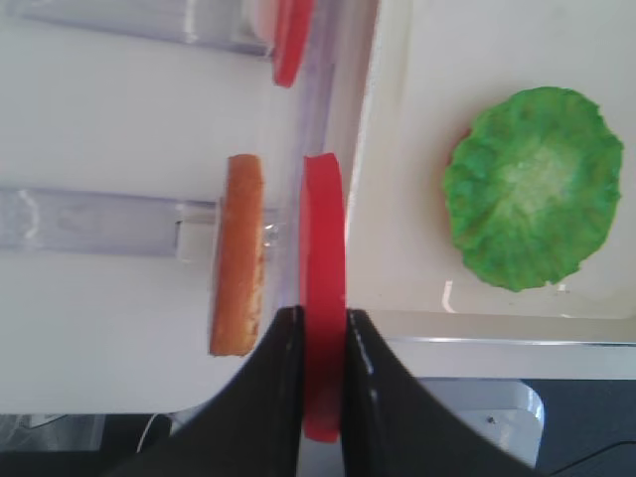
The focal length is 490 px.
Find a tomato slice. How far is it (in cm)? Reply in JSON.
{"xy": [323, 299], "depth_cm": 10.0}
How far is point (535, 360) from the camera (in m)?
0.34
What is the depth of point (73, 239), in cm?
26.6
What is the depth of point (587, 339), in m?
0.33
